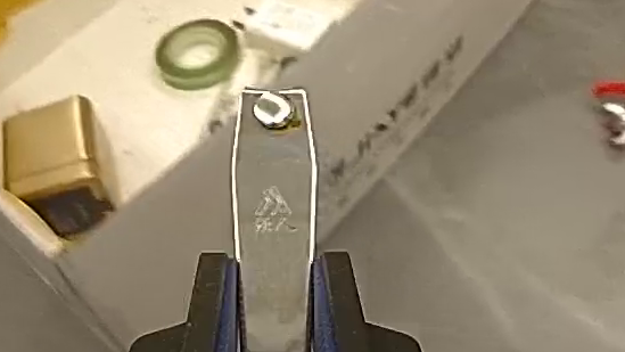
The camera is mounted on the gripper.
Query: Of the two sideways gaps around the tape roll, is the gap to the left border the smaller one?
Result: Yes
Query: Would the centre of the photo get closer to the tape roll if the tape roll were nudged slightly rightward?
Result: Yes
